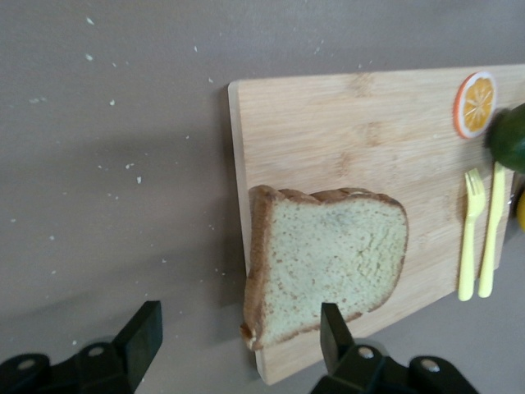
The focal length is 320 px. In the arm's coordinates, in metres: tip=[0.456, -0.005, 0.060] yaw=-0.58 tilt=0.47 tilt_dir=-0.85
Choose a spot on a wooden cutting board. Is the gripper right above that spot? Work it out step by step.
Wooden cutting board: pixel (360, 139)
Where the gripper would land: (205, 263)
Offset right in the image ~ 0.120 m
Offset up in the image ~ 0.083 m
Image right, in the arm's axes = (cos(yaw), sin(yaw)) = (cos(-0.58), sin(-0.58)) = (0.836, -0.548)
Image up, in the arm's axes = (-sin(yaw), cos(yaw)) = (0.548, 0.836)
Move = offset right * image right + offset up * image up = 0.120 * (0.836, -0.548) + 0.083 * (0.548, 0.836) = (0.146, 0.004) m
Goal = tip + move = (0.456, -0.005) + (0.146, 0.004) = (0.602, -0.001) m
Distance to move = sqrt(0.146**2 + 0.004**2) = 0.146 m
Lined up (within 0.02 m)? 0.146 >= 0.02, so no
